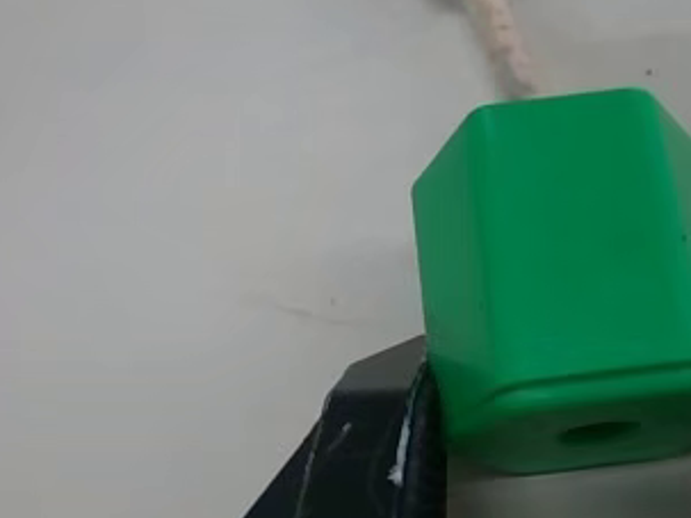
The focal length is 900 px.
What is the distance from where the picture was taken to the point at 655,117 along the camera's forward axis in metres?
0.08

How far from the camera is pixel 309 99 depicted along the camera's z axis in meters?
0.12

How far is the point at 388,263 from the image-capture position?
0.360ft

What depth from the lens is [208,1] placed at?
0.13 metres

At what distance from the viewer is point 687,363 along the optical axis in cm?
7.0

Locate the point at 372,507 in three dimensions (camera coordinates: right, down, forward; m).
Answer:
(0.002, 0.018, 0.066)

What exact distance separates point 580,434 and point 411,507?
0.071ft

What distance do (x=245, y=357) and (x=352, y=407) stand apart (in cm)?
3.6

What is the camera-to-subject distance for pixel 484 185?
82 millimetres

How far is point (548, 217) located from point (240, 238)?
0.05m

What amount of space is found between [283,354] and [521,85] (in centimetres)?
4.5

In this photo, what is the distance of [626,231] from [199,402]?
0.06 meters

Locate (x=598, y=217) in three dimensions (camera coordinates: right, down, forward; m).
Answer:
(0.023, -0.004, 0.078)

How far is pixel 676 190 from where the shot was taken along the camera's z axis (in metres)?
0.08

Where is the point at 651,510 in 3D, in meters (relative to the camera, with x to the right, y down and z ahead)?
(0.032, 0.026, 0.089)

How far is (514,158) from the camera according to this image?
8.2cm

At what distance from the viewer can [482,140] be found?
0.276ft
